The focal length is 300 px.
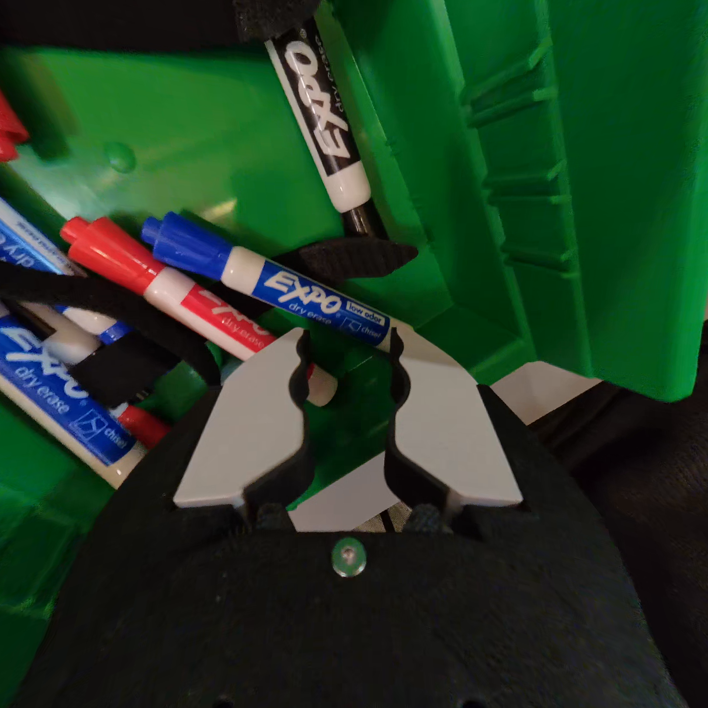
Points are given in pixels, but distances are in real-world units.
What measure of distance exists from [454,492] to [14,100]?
17.4cm

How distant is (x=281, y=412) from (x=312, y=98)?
104 millimetres

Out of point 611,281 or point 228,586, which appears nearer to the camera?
point 228,586

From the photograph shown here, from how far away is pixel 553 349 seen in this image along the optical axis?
0.119m

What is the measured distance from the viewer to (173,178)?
114mm

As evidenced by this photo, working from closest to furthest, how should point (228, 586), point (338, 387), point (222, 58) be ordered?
point (228, 586)
point (222, 58)
point (338, 387)

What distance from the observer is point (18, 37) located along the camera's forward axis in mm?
88

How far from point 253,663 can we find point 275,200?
138 mm

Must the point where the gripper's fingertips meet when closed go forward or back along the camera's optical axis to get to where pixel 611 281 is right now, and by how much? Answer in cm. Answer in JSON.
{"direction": "back", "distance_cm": 6.5}

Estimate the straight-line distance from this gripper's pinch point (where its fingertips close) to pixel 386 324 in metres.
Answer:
0.018

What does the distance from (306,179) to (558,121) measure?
0.298 feet

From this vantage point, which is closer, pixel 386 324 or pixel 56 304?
pixel 56 304

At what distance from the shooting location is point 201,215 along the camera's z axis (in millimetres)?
121

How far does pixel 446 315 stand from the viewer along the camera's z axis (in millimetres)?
165

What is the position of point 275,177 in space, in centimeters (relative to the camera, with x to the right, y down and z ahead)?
(-3.2, -7.2, 12.2)

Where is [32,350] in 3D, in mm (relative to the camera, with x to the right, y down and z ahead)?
(-111, -1, 103)

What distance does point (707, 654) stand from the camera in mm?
209

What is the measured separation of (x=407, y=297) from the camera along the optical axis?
0.160m

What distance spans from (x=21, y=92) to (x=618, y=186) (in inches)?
6.82

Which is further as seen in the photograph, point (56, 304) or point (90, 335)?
point (90, 335)

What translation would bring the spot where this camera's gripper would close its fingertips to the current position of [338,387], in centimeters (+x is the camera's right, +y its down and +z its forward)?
(-0.7, 2.8, 2.4)

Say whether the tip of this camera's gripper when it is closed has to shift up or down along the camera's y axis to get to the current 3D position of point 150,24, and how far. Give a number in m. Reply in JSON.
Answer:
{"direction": "up", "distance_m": 0.091}

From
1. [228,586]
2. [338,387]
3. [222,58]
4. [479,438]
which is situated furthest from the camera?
[338,387]

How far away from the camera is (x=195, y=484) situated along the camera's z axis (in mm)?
65

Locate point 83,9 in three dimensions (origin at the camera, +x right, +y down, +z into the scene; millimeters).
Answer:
(-80, -102, 88)

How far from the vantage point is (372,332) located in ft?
0.454
